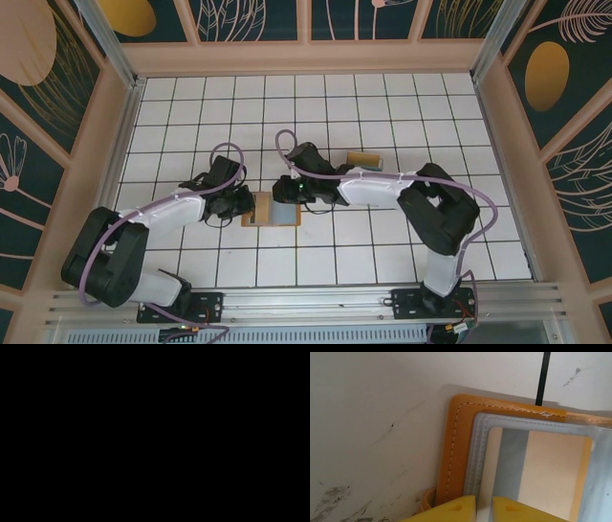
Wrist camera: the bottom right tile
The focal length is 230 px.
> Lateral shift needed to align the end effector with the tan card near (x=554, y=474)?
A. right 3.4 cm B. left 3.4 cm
A
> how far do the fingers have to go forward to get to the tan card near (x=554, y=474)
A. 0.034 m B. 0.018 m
B
